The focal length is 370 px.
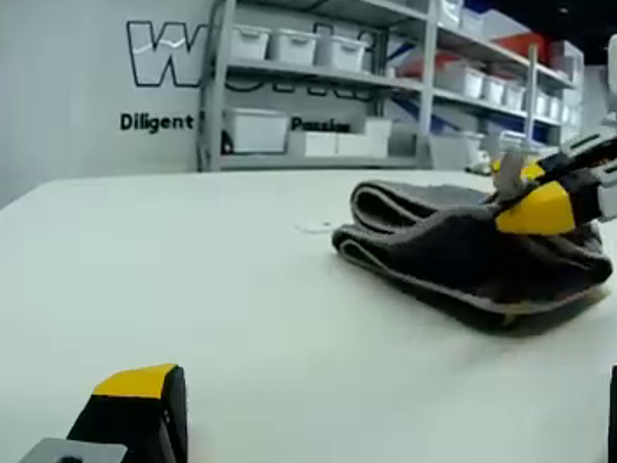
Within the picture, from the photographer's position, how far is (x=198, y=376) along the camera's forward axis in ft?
0.530

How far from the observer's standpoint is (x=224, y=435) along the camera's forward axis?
0.412 feet

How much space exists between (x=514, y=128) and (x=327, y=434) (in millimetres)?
4729

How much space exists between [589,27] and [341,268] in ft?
17.589

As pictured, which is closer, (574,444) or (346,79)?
(574,444)

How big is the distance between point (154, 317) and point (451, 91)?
10.632 ft

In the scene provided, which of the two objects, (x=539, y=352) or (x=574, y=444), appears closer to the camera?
(x=574, y=444)

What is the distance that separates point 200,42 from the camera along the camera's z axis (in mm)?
2306

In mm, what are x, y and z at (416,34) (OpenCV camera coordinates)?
(892, -1761, 2867)

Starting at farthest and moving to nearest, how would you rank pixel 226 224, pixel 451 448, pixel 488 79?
pixel 488 79 → pixel 226 224 → pixel 451 448

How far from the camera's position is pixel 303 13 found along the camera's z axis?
100.79 inches

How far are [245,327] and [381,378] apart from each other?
0.086 meters

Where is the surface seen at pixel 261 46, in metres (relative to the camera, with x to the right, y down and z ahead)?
(-0.335, -1.107, 2.064)

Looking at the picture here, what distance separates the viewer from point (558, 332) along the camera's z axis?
0.603 feet

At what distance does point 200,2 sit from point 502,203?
8.928 ft

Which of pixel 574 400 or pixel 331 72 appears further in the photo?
pixel 331 72

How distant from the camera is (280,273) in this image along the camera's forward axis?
295 millimetres

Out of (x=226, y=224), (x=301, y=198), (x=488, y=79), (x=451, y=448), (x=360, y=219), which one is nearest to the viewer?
(x=451, y=448)

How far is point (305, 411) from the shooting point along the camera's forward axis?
0.142 m

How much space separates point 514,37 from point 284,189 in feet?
15.340

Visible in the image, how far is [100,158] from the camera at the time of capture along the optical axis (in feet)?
7.165

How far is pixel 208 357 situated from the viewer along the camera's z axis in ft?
0.586

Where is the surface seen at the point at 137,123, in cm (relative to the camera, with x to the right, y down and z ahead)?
(-119.5, -69.0, 225.8)
